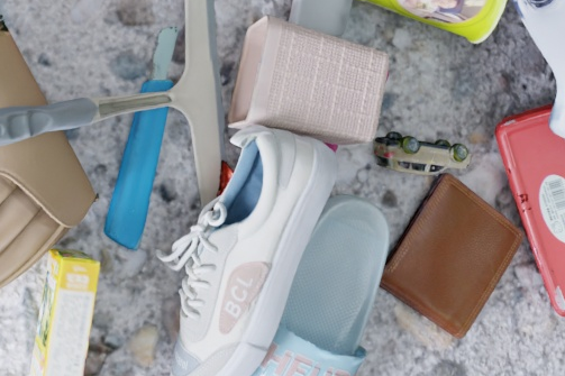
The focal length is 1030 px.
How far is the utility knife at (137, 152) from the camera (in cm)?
86.0
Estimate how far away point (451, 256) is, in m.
0.930
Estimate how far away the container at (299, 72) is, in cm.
86.7
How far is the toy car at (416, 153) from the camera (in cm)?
93.6
